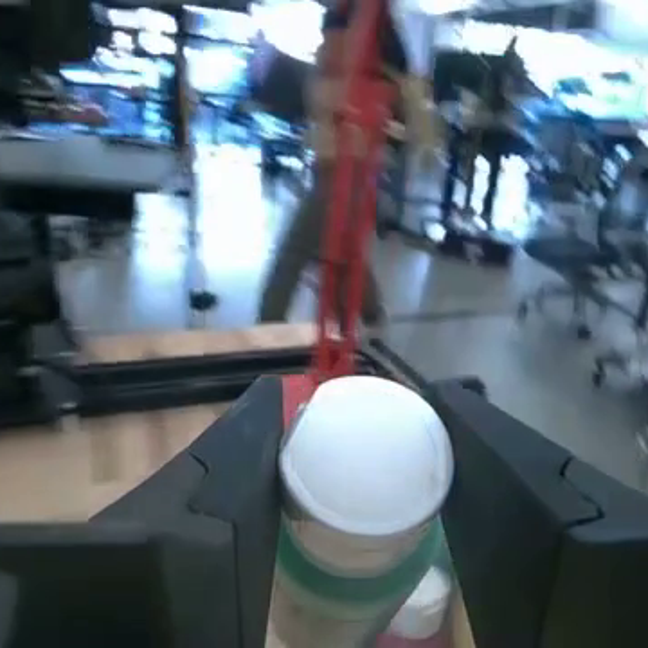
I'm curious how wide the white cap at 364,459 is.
The width across the white cap at 364,459 works out to 25 millimeters.

